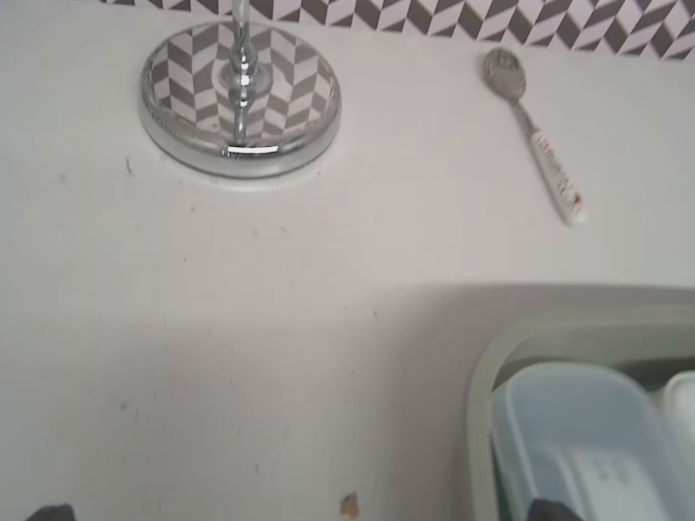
farther of the spot at pixel x=562, y=168 and the spot at pixel x=434, y=16 = The spot at pixel x=434, y=16.
3D distance between the spot at pixel x=434, y=16 and the spot at pixel x=396, y=426 = 35.3 cm.
distance camera to the spot at pixel x=389, y=96 = 39.9 cm.
the spot at pixel x=396, y=426 z-depth = 25.3 cm.
measured distance the spot at pixel x=151, y=7 to the spot at pixel x=562, y=168 = 35.6 cm.
the spot at pixel x=153, y=34 depth (from camera) = 37.0 cm.
measured depth of the spot at pixel x=572, y=124 = 43.6 cm.
